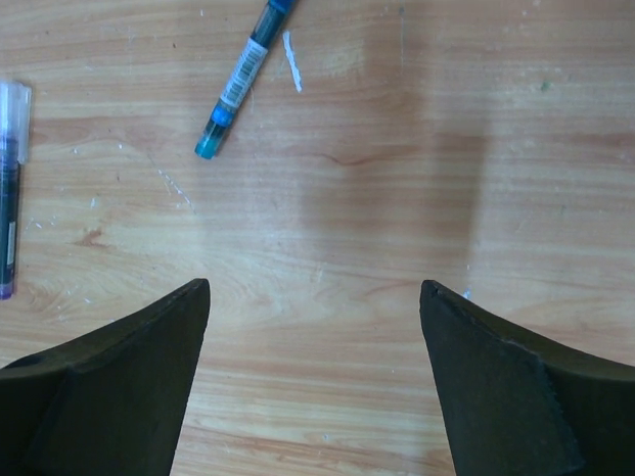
Q: whats closer to the camera the spot at (593, 304) or the spot at (94, 445)
Tell me briefly.
A: The spot at (94, 445), it seems.
Q: The spot at (239, 246): how much farther than the spot at (134, 401) in centimetres? Tell me briefly.
A: 13.0 cm more distance.
Q: The spot at (293, 207) is how far from the spot at (593, 304) in centimetres? Tell me briefly.
A: About 15.1 cm apart.
